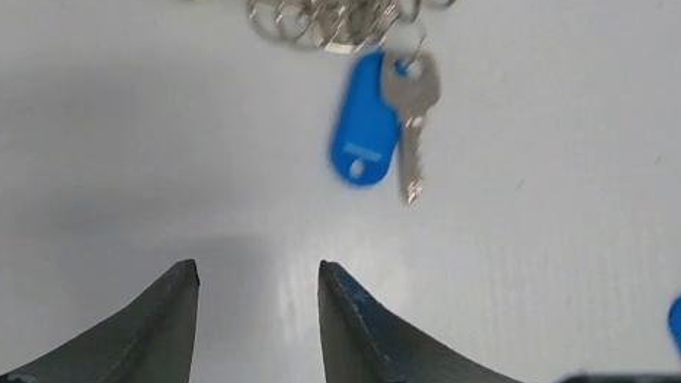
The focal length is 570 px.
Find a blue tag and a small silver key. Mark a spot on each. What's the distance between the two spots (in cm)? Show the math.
Blue tag: pixel (364, 144), depth ≈ 19.5 cm
Small silver key: pixel (412, 91), depth ≈ 20.1 cm
Gap across the image ≈ 2.7 cm
Depth gap = 20.1 - 19.5 = 0.6 cm
Straight-line distance = sqrt(gap across the image^2 + depth gap^2) = sqrt(2.7^2 + 0.6^2) = 2.8 cm
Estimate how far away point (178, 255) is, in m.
0.188
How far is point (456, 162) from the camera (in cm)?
20.5
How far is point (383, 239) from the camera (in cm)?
19.9
